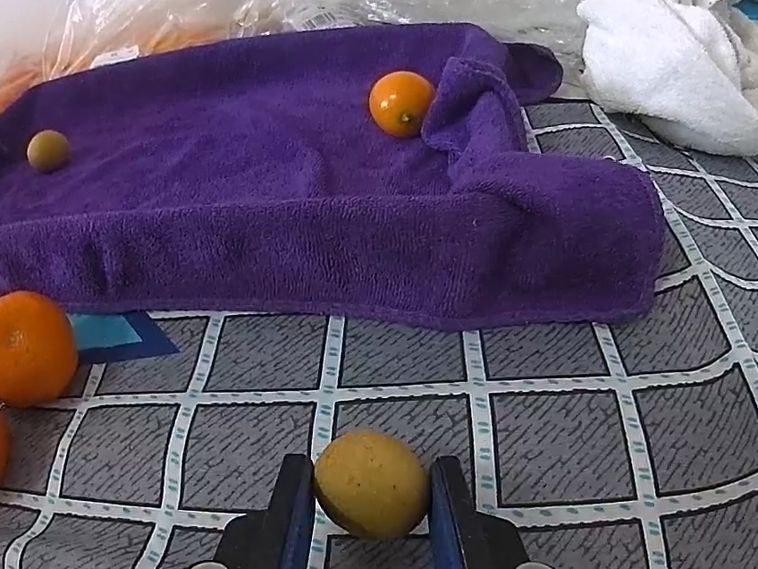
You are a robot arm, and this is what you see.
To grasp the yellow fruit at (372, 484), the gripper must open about 0.022 metres.
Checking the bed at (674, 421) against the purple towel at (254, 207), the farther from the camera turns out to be the purple towel.
